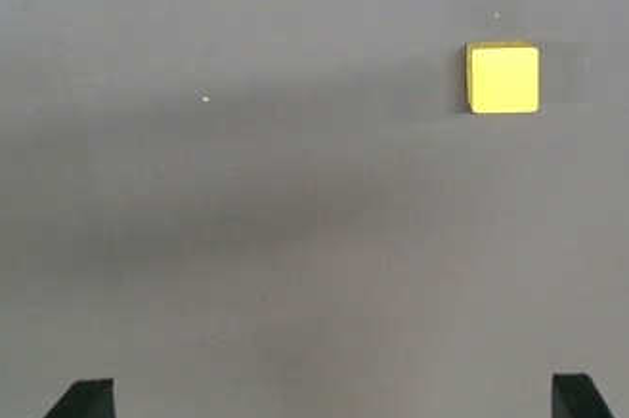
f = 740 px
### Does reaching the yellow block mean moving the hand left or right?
Right.

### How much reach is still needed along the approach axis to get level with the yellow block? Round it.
Roughly 39 cm.

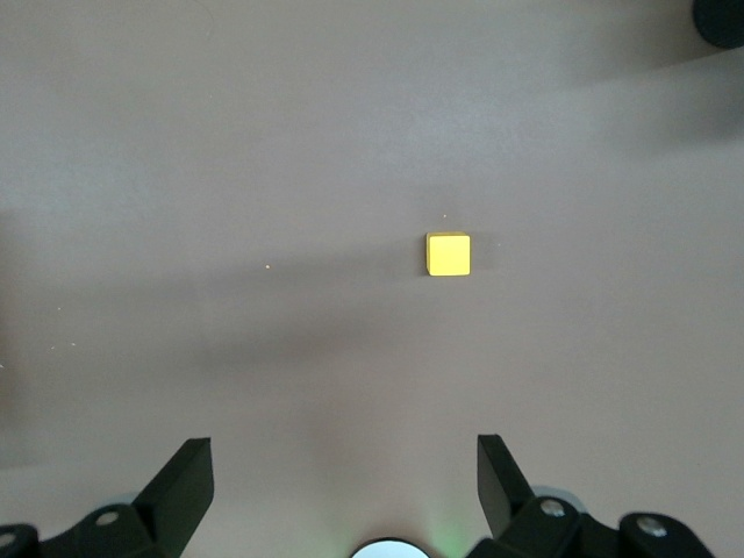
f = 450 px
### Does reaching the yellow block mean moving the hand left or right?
Right.

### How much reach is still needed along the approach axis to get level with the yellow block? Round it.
Roughly 39 cm.

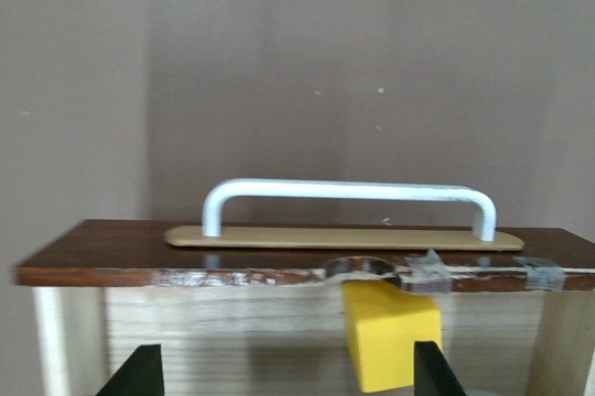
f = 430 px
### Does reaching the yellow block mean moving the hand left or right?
Right.

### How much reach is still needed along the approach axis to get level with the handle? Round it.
Roughly 7 cm.

